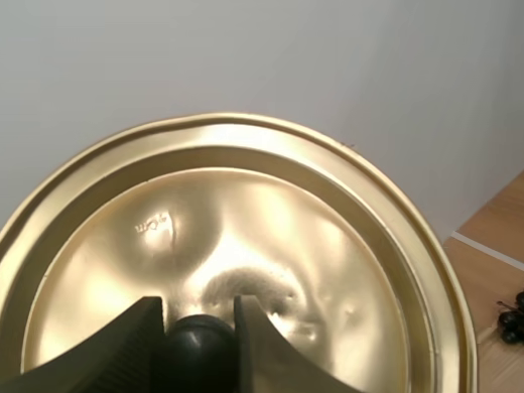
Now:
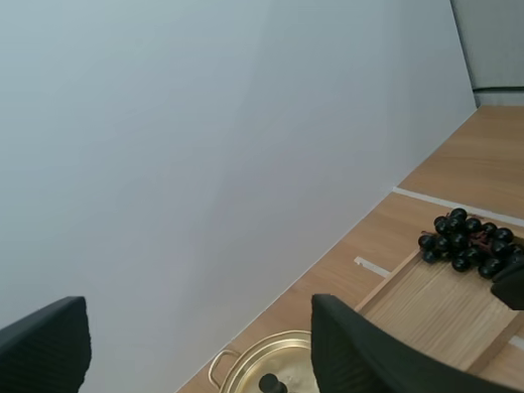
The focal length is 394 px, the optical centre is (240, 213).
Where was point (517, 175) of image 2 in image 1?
out of view
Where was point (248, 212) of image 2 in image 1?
hidden
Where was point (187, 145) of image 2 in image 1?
hidden
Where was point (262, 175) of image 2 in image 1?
hidden
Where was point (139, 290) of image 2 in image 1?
hidden
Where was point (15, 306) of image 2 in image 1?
out of view
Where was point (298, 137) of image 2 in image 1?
hidden
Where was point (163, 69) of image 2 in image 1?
hidden
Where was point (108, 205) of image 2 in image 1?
hidden
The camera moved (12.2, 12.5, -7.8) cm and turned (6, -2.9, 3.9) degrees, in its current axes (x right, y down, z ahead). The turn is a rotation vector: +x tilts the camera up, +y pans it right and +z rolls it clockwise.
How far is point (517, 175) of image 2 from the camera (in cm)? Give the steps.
In image 1: out of view, so can't triangulate
Depth ≈ 59.9 cm
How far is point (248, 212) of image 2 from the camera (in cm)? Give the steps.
In image 1: hidden, so can't triangulate
Depth ≈ 59.7 cm
